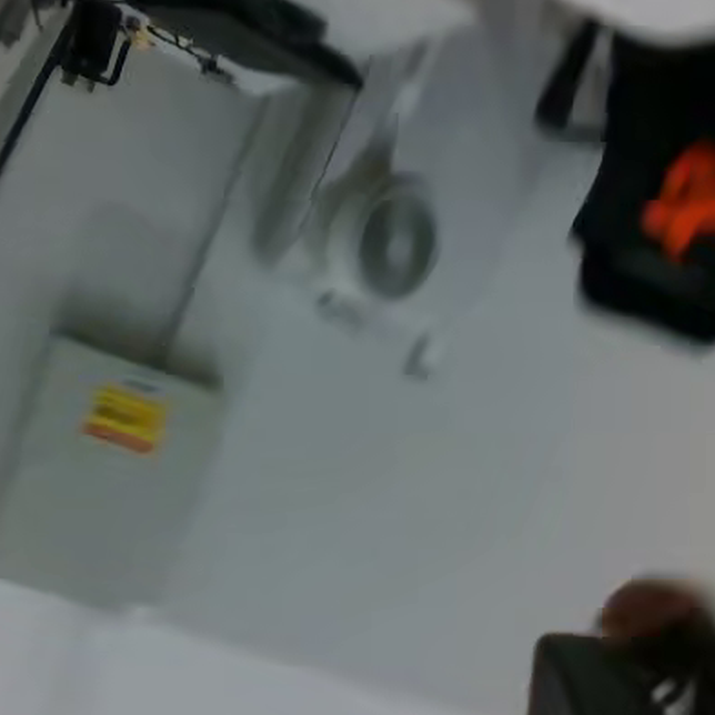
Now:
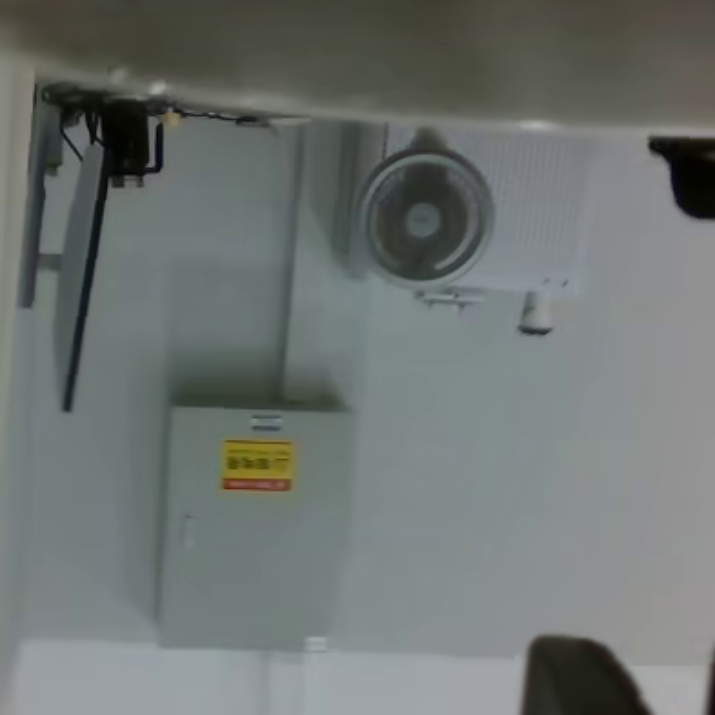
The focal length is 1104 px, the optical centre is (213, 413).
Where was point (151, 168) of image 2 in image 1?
[106, 79]
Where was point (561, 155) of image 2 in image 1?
[489, 211]
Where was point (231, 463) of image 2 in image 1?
[100, 410]
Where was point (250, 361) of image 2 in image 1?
[144, 318]
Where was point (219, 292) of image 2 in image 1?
[134, 241]
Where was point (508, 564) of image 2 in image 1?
[330, 584]
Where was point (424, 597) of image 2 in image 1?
[244, 594]
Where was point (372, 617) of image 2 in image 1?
[188, 599]
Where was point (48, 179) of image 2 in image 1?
[1, 47]
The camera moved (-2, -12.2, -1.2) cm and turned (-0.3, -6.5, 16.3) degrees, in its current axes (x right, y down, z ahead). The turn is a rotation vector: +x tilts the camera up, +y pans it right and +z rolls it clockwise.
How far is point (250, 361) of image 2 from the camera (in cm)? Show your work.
In image 1: (144, 318)
Lens distortion: small
With the camera's turn undone = (144, 318) rotated by (0.3, 6.5, -16.3) degrees = (243, 318)
Parallax in y = 318 - 361 = -43 px
Pixels from centre = 318 - 413 = -95 px
Depth = (focal length * move down - pixels from centre * move ahead) / parallax = (1104 * (-12.2) - (-95) * (-1.2)) / (-43) = (-13468.8 - 114) / (-43) = -13582.8 / (-43) = 315.9 cm
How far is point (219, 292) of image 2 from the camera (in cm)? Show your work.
In image 1: (134, 241)
Lens distortion: small
With the camera's turn undone = (134, 241) rotated by (0.3, 6.5, -16.3) degrees = (212, 247)
Parallax in y = 247 - 292 = -45 px
Pixels from centre = 247 - 413 = -166 px
Depth = (focal length * move down - pixels from centre * move ahead) / parallax = (1104 * (-12.2) - (-166) * (-1.2)) / (-45) = (-13468.8 - 199.2) / (-45) = -13668 / (-45) = 303.7 cm
